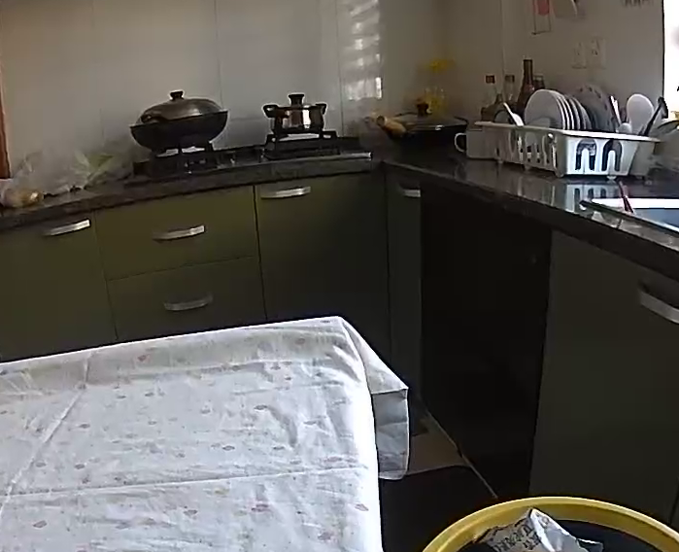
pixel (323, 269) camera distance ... 182.1 centimeters
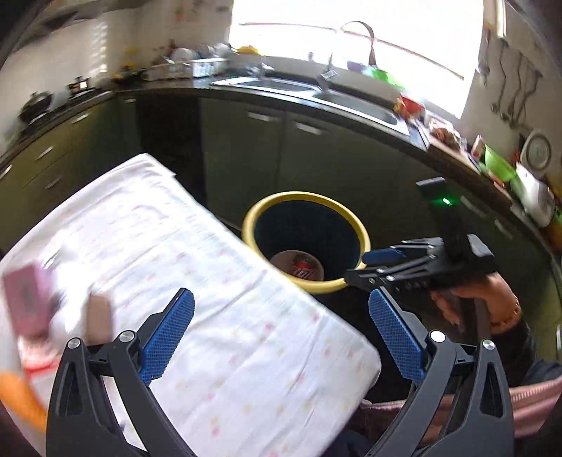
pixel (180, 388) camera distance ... 15.6 centimeters
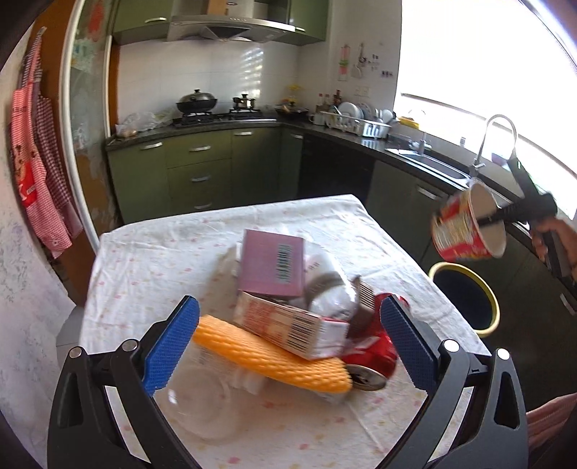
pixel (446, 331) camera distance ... 25.8 centimeters
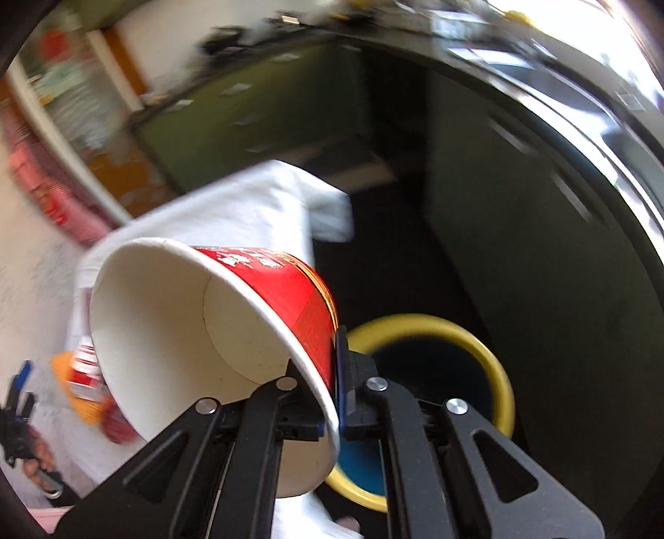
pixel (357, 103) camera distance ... 121.2 centimeters
